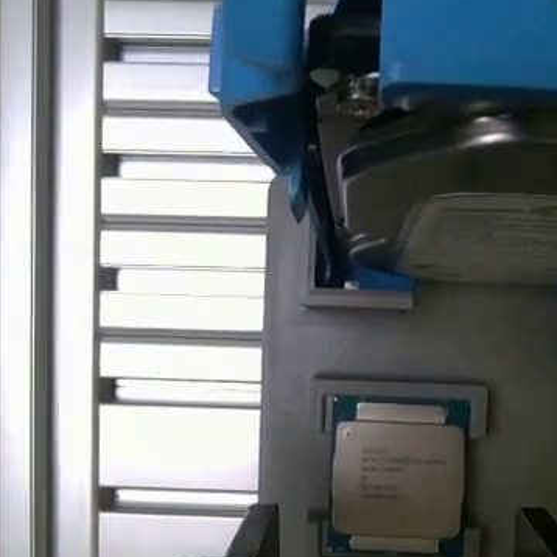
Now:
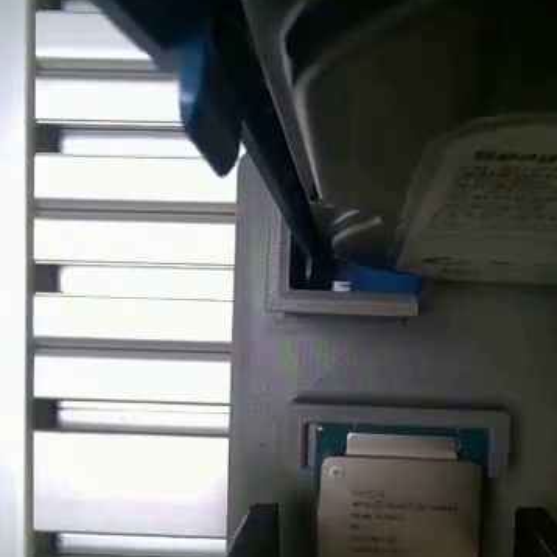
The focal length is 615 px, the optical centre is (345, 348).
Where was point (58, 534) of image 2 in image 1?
[117, 490]
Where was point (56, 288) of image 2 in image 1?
[116, 287]
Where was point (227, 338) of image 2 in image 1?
[259, 328]
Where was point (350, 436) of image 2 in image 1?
[359, 405]
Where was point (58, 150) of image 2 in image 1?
[118, 174]
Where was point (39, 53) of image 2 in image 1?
[106, 96]
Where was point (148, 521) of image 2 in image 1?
[193, 478]
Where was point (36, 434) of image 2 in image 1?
[101, 407]
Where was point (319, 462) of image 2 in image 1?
[335, 426]
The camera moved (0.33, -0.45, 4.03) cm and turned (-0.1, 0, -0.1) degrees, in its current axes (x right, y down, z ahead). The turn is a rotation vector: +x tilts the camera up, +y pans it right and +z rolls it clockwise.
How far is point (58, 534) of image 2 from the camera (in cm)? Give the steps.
In image 1: (117, 490)
Lens distortion: small
Corrected for the turn = (117, 490) rotated by (0.1, 0, 0.1) degrees = (117, 488)
Parallax in x = 117 - 58 = 59 px
Pixels from centre = 117 - 345 = -228 px
Depth = (focal length * move right - pixels from centre * move ahead) / parallax = (615 * 0.33 - (-228) * 4.03) / 59 = (202.95 - (-918.84)) / 59 = 1121.79 / 59 = 19.0 cm
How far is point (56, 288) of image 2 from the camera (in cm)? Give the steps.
In image 1: (116, 287)
Lens distortion: small
Corrected for the turn = (116, 287) rotated by (0.1, 0, 0.1) degrees = (116, 286)
Parallax in x = 116 - 56 = 60 px
Pixels from centre = 116 - 345 = -229 px
Depth = (focal length * move right - pixels from centre * move ahead) / parallax = (615 * 0.33 - (-229) * 4.03) / 60 = (202.95 - (-922.87)) / 60 = 1125.82 / 60 = 18.8 cm
